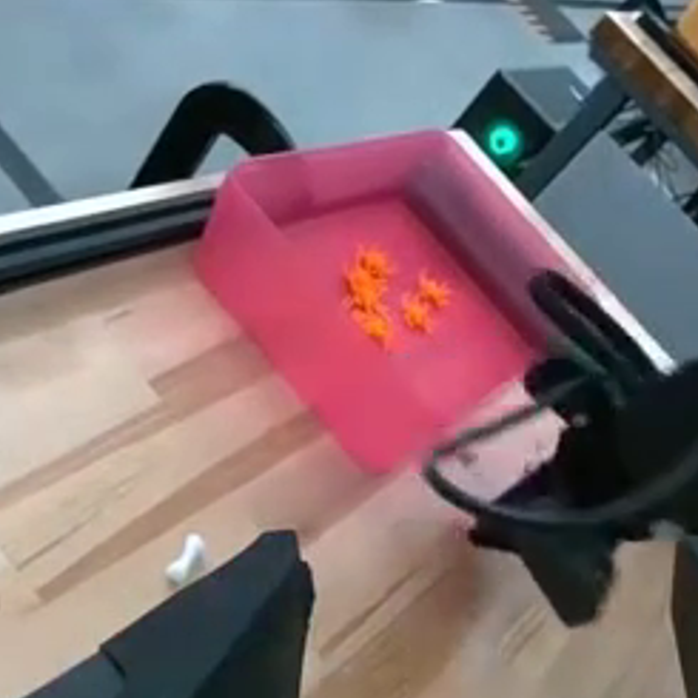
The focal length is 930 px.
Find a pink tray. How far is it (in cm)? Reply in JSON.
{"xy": [405, 198], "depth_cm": 71.8}
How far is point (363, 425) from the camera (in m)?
0.505
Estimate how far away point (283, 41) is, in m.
2.778
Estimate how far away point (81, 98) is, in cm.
203.1
